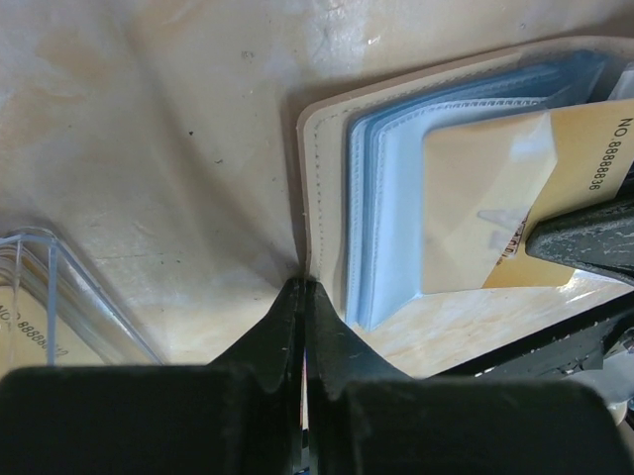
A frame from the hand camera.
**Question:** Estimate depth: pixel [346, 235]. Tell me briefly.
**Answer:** 12.9 cm or so.

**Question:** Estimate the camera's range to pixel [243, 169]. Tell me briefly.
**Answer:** Close to 10.4 cm.

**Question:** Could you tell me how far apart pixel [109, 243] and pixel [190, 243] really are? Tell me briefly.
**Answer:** They're about 2.0 cm apart.

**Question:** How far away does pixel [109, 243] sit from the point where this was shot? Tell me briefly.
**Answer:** 10.6 cm, roughly.

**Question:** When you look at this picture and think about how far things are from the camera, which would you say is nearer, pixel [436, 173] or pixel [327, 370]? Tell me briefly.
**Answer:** That would be pixel [327, 370].

